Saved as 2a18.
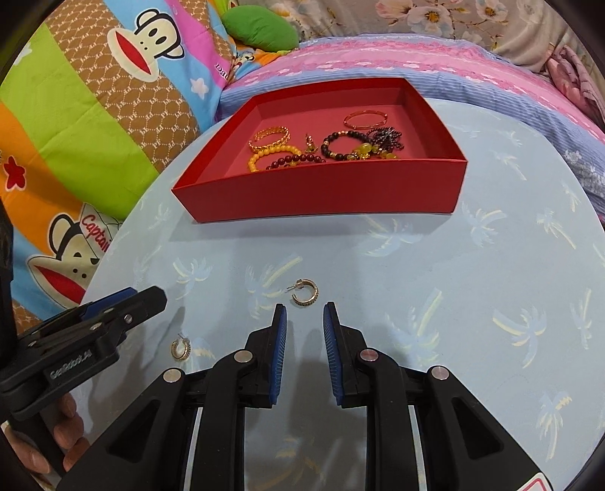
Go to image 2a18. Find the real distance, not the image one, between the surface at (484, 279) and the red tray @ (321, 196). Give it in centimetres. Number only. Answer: 13.3
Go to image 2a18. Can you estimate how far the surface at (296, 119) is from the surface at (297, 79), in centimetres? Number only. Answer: 17.0
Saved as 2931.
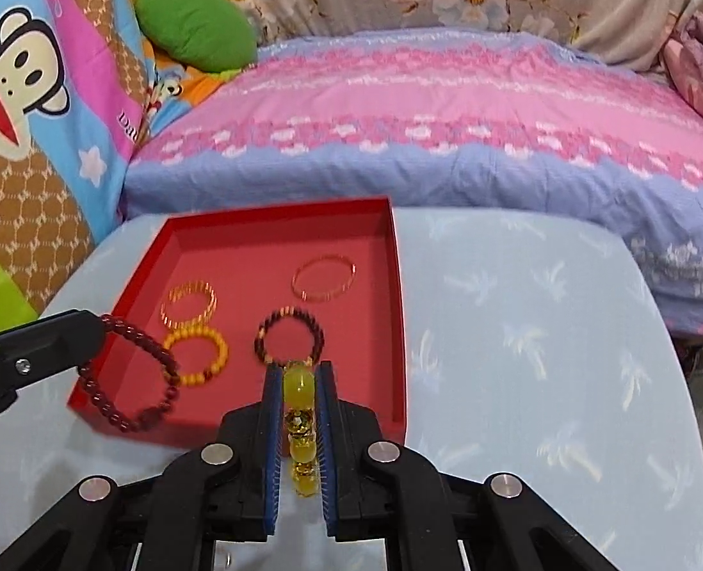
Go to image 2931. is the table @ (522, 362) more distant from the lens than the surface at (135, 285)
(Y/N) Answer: N.
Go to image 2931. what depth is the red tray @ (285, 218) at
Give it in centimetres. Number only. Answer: 39.8
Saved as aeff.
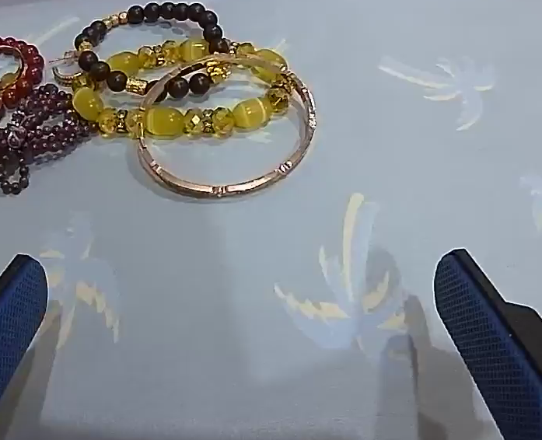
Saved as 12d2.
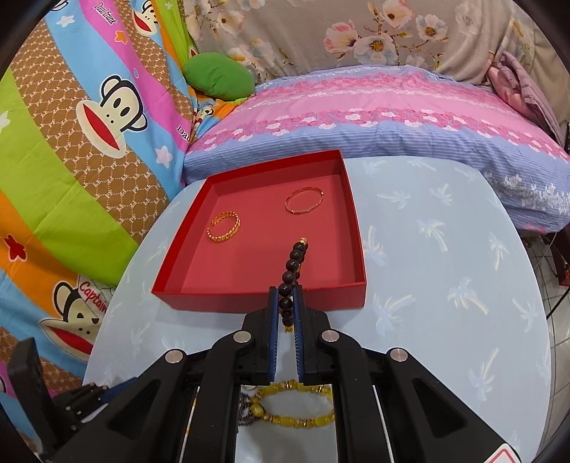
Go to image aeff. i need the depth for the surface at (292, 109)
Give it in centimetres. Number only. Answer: 17.4
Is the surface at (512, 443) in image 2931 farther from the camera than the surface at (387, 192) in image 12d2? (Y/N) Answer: N.
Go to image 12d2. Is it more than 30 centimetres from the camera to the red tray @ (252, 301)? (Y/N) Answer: N.
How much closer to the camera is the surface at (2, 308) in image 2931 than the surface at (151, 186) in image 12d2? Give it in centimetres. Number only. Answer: 10.0
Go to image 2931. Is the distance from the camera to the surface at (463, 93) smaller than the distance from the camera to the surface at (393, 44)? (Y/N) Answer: Y.
